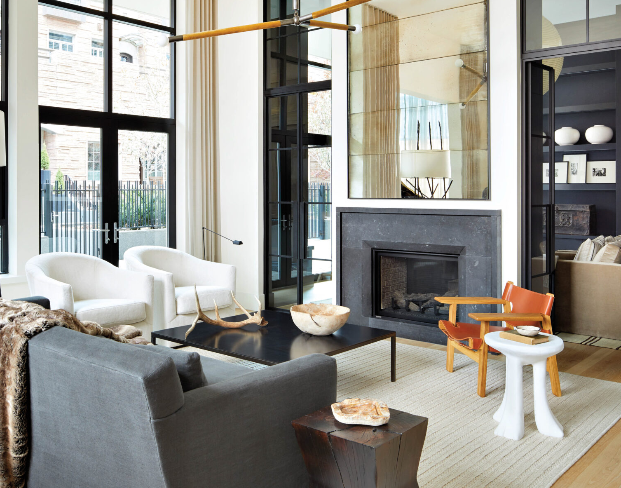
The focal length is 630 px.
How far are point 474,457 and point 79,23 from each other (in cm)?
488

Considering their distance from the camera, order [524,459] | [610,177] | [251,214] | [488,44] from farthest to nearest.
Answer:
[610,177] → [251,214] → [488,44] → [524,459]

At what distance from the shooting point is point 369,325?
17.9 feet

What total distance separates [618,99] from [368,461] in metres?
7.62

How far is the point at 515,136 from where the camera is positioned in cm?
464

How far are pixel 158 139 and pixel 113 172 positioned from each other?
0.67 m

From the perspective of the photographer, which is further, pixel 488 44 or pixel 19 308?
pixel 488 44

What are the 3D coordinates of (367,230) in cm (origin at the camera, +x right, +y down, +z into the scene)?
(49, -12, 545)

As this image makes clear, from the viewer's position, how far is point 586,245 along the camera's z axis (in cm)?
555

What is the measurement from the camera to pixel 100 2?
18.7 ft

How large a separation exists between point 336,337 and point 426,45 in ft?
8.51

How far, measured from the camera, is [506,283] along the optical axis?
15.1 feet

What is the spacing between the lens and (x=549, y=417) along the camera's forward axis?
3189mm

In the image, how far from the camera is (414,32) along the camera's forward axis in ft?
16.7

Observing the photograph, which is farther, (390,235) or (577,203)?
(577,203)

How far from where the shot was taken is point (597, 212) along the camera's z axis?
28.8ft

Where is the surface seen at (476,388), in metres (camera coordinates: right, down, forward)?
(1.02, 0.89, 3.94)

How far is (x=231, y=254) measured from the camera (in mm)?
6556

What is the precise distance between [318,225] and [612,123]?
5073mm

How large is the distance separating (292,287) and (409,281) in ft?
4.39

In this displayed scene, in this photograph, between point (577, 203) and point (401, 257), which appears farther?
point (577, 203)

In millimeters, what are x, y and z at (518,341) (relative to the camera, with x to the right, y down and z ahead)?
(1012, 478, 3127)

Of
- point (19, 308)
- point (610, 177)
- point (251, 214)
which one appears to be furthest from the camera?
point (610, 177)
